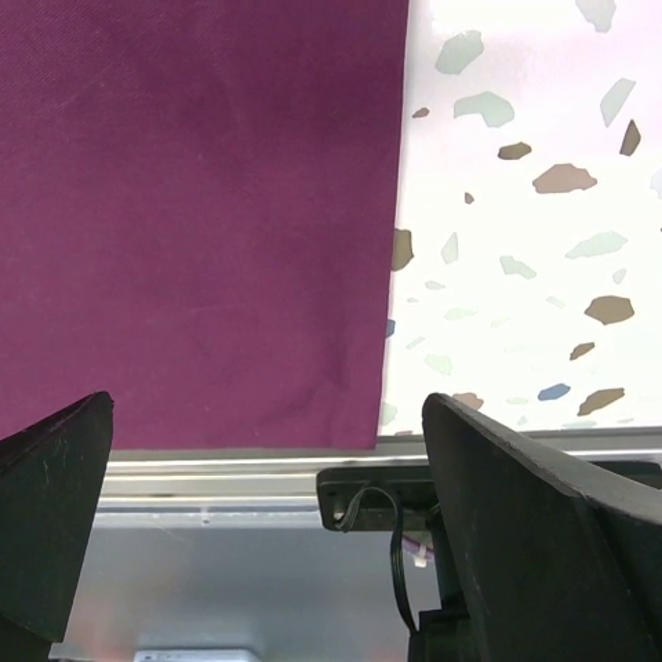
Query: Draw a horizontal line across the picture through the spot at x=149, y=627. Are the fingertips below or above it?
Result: Above
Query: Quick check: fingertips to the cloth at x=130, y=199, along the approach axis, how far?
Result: About 8.7 centimetres
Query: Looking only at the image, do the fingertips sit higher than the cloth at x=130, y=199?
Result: No
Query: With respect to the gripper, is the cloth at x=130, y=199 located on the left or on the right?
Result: Left
